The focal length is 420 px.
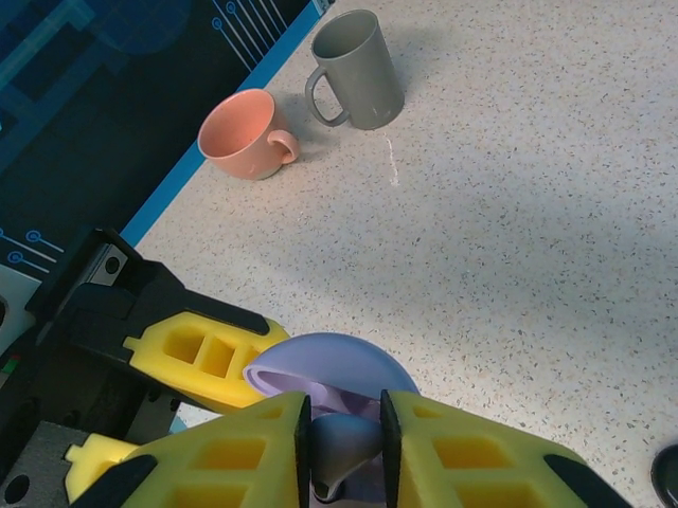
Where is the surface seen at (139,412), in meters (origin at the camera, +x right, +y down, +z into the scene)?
(-0.072, 0.055, 0.147)

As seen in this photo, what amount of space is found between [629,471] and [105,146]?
0.714 meters

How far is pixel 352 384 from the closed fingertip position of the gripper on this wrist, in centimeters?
0.6

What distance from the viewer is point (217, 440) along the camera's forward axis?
0.069 m

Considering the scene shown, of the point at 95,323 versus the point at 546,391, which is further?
the point at 546,391

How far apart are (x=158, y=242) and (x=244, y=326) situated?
1.773ft

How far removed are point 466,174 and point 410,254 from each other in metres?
0.109

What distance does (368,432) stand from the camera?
0.090m

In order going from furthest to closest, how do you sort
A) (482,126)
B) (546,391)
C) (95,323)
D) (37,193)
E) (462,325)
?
(37,193) > (482,126) > (462,325) > (546,391) > (95,323)

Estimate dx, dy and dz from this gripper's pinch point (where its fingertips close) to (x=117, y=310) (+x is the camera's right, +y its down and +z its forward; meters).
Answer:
(-0.066, -0.019, 0.026)

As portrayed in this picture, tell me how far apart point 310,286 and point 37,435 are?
35.9 centimetres

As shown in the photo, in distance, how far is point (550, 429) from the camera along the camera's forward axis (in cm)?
31.0

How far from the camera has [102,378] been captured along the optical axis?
13.2 cm

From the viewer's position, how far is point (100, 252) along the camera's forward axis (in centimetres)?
14.0

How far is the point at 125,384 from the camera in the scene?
14.2cm

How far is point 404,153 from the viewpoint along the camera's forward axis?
0.496 m

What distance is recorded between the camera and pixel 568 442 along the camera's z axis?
0.301 m

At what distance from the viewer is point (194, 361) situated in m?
0.122

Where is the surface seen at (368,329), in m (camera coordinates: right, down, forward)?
(0.027, 0.070, 0.407)

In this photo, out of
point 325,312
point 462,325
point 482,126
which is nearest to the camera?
point 462,325

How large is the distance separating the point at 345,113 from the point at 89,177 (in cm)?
39.7

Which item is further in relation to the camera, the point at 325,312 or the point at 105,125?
the point at 105,125

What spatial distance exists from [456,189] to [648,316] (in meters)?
0.207

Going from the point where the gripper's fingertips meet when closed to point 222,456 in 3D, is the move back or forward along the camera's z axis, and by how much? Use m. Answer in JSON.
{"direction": "back", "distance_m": 0.022}

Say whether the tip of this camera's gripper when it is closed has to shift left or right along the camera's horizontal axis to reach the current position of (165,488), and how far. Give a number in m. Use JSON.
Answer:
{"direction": "left", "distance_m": 0.025}

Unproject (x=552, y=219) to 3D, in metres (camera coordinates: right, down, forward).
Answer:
(0.198, -0.036, 0.385)

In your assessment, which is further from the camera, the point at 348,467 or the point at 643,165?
the point at 643,165
